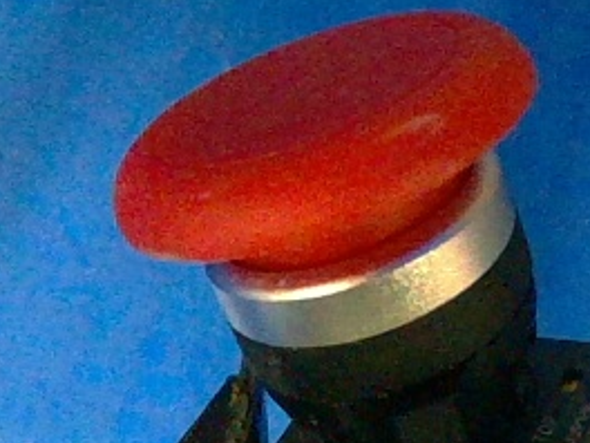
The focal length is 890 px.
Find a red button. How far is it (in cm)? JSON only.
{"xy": [318, 148], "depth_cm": 6.8}
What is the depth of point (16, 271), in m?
0.26
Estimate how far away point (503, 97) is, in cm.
7.1
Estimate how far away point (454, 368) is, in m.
0.07
